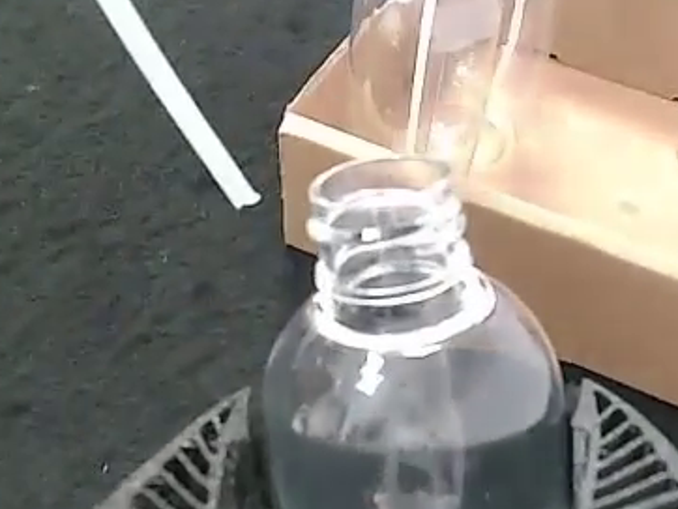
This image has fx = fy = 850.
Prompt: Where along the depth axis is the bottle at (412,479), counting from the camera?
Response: 10.8 cm

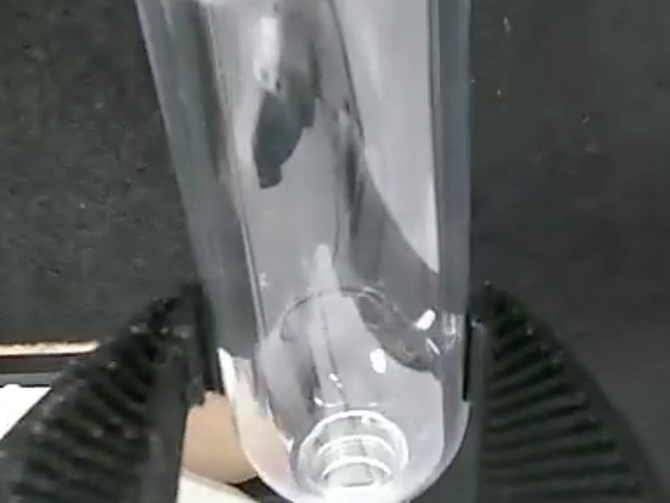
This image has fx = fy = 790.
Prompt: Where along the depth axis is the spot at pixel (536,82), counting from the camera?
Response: 14.1 cm

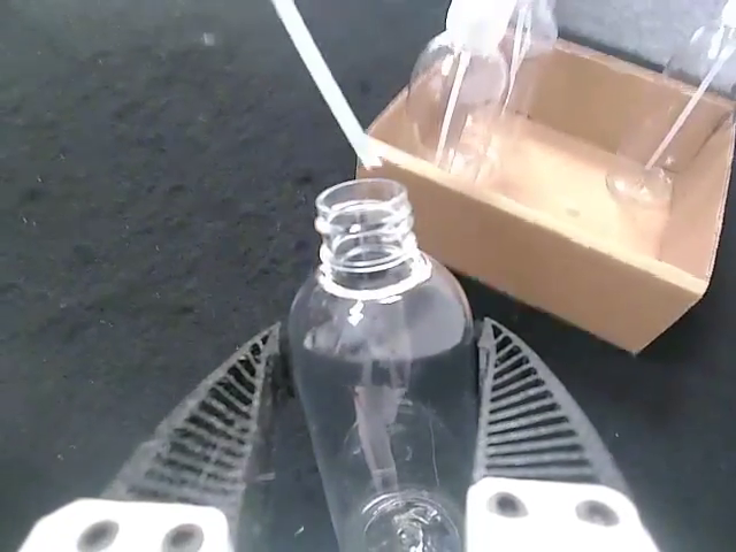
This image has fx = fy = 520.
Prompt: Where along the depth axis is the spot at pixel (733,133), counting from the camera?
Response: 26.2 cm

